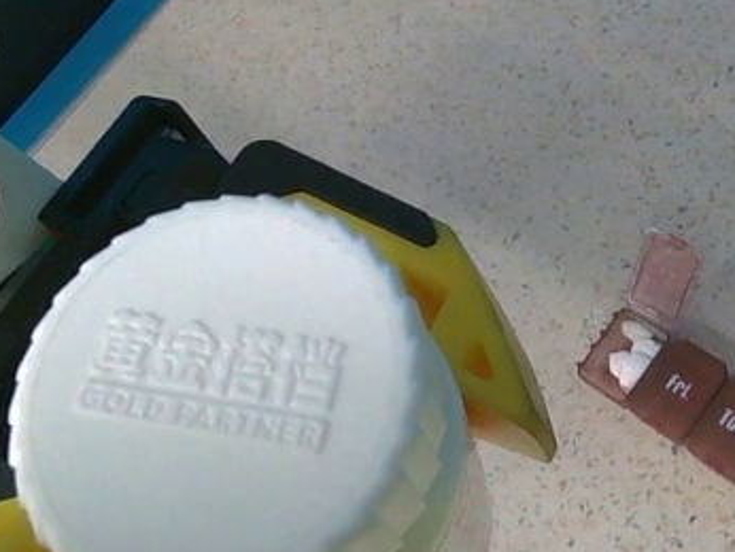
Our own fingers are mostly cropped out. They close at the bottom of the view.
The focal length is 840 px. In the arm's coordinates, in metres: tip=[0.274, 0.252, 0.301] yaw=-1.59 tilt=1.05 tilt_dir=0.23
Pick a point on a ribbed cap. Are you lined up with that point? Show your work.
Ribbed cap: at (243, 419)
Going straight down, the gripper lands at: (414, 533)
Error right in the image ≈ -0.005 m
Error up in the image ≈ 0.006 m
Image right, in the arm's axes = (cos(yaw), sin(yaw)) = (cos(-1.59), sin(-1.59)) = (-0.019, -1.000)
Image up, in the arm's axes = (-sin(yaw), cos(yaw)) = (1.000, -0.019)
Move = error right × image right + error up × image up = -0.005 × (-0.019, -1.000) + 0.006 × (1.000, -0.019) = (0.006, 0.005) m
Target = tip + move = (0.274, 0.252) + (0.006, 0.005) = (0.280, 0.257) m
Distance to move = √(0.006² + 0.005²) = 0.008 m
Lined up (within 0.02 m)? 0.008 < 0.02, so yes
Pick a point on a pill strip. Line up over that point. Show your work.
Pill strip: at (719, 419)
Going straight down, the gripper lands at: (414, 533)
Error right in the image ≈ 0.022 m
Error up in the image ≈ 0.087 m
Image right, in the arm's axes = (cos(yaw), sin(yaw)) = (cos(-1.59), sin(-1.59)) = (-0.019, -1.000)
Image up, in the arm's axes = (-sin(yaw), cos(yaw)) = (1.000, -0.019)
Move = error right × image right + error up × image up = 0.022 × (-0.019, -1.000) + 0.087 × (1.000, -0.019) = (0.087, -0.024) m
Target = tip + move = (0.274, 0.252) + (0.087, -0.024) = (0.361, 0.228) m
Distance to move = √(0.087² + (-0.024)²) = 0.090 m
Lined up already (within 0.02 m)? 0.090 ≥ 0.02, so no
